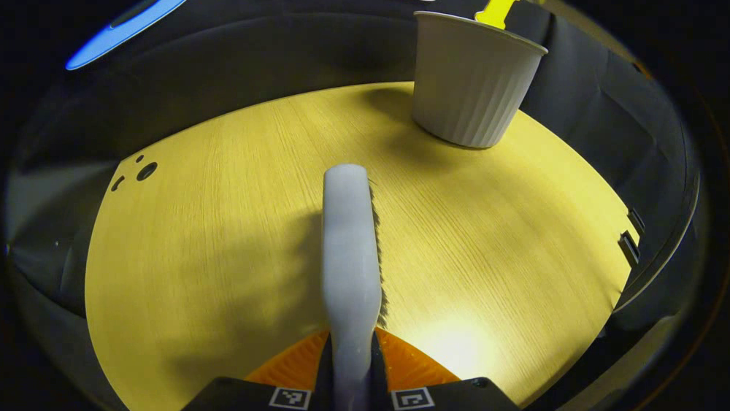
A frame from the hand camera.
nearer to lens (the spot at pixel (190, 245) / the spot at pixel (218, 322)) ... The spot at pixel (218, 322).
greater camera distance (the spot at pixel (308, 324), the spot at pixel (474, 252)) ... The spot at pixel (474, 252).
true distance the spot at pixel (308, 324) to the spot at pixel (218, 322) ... 8.2 cm.
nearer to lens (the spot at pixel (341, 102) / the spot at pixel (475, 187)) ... The spot at pixel (475, 187).
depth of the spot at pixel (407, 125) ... 34.6 cm.
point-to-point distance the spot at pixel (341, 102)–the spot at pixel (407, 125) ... 13.3 cm.
